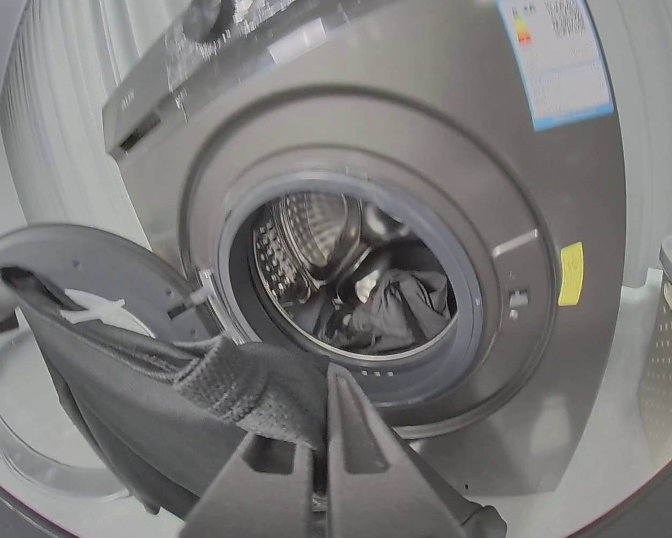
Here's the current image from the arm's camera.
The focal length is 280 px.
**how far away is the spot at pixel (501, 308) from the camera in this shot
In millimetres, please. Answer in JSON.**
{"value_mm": 250}

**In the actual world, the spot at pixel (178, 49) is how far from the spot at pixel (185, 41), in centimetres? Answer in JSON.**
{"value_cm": 1.3}

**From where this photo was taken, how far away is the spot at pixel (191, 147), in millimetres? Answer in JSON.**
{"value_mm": 278}

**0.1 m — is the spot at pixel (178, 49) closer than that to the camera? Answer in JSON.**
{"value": false}

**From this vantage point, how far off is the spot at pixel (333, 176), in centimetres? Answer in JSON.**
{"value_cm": 24.1}

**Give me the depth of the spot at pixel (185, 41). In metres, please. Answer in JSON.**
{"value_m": 0.209}

